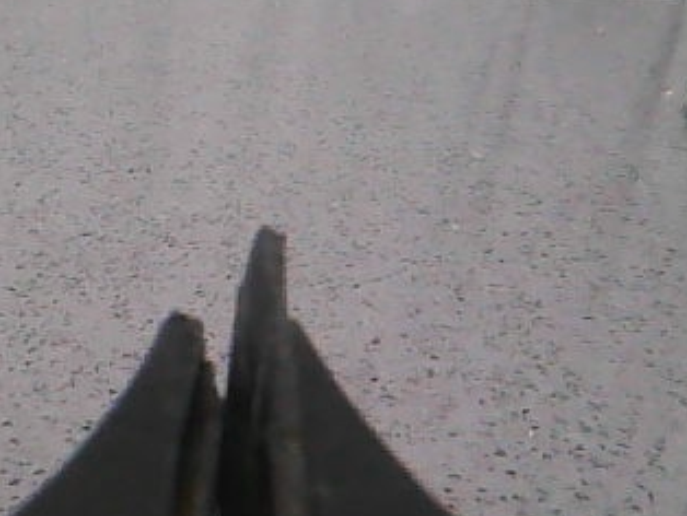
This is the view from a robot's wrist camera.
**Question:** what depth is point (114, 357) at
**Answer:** Depth: 11.6 inches.

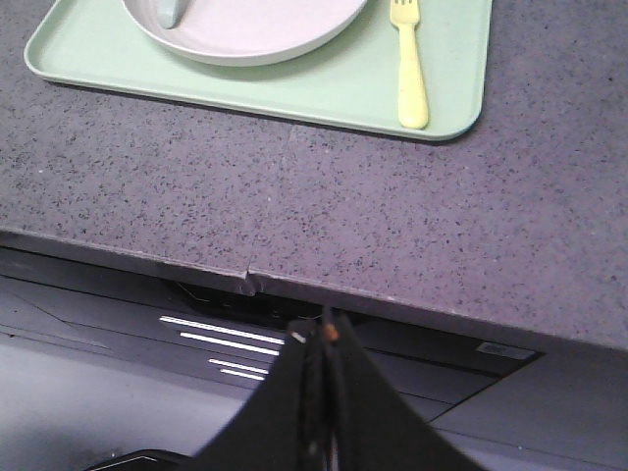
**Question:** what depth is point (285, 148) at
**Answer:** Depth: 14.4 inches.

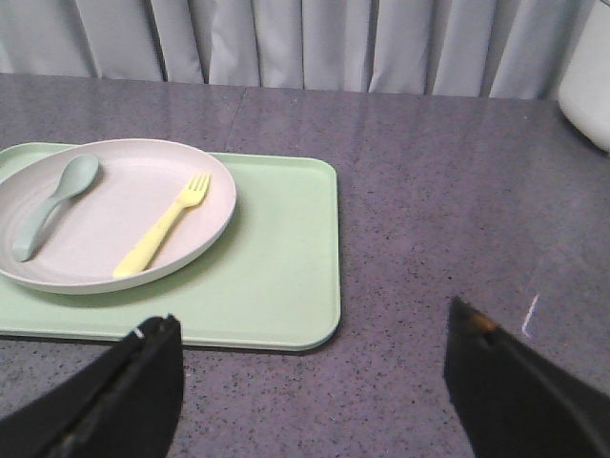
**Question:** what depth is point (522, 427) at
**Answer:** Depth: 3.1 inches.

